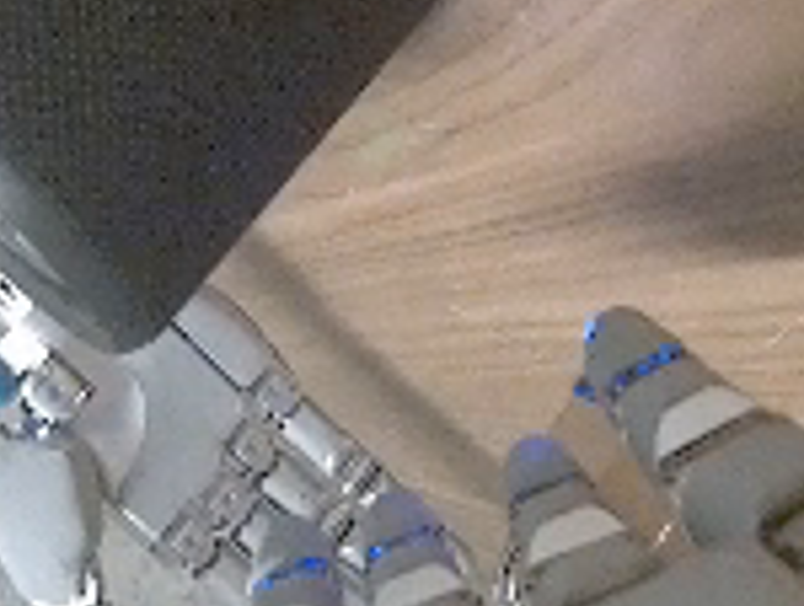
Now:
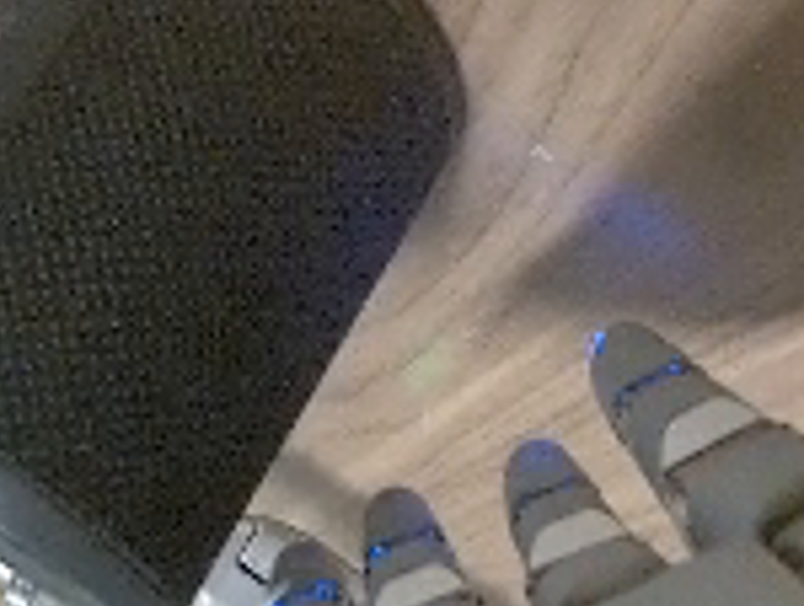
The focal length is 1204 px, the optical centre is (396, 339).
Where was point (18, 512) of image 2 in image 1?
[39, 232]
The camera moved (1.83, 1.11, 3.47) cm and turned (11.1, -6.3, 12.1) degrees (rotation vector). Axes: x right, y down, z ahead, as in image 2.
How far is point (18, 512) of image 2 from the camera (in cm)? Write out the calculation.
Same point in image 1: (39, 232)
Lens distortion: small, but non-square pixels can throw off triangulation
Depth by eye ≈ 17.3 cm
